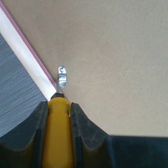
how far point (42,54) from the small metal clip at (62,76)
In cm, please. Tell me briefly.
I'd say 3 cm.

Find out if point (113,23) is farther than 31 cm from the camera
no

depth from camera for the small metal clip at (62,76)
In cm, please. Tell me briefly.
Estimated at 22 cm.

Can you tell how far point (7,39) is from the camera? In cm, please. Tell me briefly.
About 19 cm from the camera.

